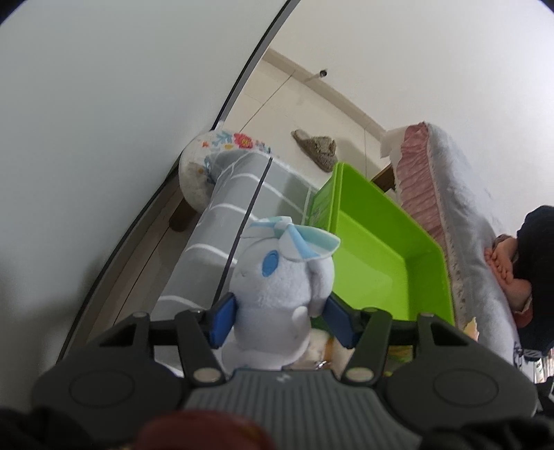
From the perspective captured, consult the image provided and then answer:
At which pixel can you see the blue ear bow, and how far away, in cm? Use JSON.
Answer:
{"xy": [298, 240], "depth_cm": 12.9}

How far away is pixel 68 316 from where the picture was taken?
0.900ft

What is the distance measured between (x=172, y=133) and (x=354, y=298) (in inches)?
13.65

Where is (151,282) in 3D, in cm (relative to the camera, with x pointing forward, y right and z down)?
(52.7, -29.7, 9.4)

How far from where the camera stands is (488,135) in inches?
48.15

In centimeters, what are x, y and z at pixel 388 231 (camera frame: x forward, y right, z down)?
(38.7, 16.7, -1.6)

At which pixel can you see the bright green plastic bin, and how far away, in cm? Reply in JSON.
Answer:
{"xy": [388, 249], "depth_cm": 41.1}

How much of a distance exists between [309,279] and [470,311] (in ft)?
1.651

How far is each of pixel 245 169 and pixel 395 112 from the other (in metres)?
1.477

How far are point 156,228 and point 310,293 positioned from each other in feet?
1.827

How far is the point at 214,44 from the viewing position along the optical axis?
0.236 metres

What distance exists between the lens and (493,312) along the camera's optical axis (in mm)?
387

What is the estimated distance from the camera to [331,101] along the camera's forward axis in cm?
141.0

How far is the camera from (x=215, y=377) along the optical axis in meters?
0.059

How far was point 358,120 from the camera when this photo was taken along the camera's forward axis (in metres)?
1.473

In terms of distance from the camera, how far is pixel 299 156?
37.65 inches

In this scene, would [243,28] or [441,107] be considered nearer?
[243,28]

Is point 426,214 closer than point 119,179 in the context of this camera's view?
No

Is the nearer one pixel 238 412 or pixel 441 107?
pixel 238 412
